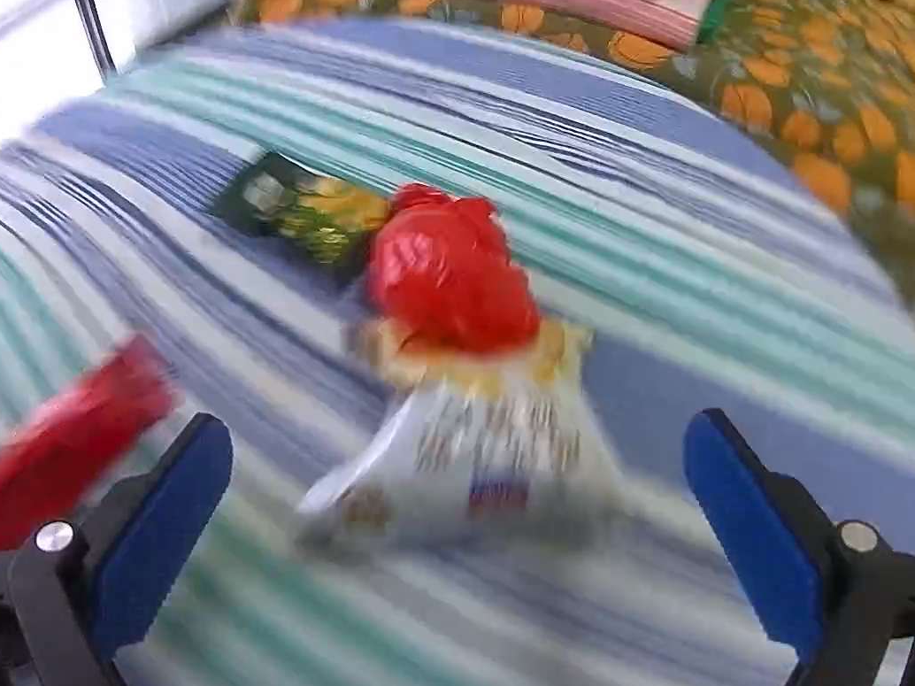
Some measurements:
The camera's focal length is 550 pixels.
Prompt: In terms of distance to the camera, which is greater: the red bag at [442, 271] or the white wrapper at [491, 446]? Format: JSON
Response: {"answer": "red bag"}

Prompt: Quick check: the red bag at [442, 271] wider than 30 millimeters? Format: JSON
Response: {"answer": true}

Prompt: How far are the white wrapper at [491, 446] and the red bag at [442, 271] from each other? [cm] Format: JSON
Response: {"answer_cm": 5.3}

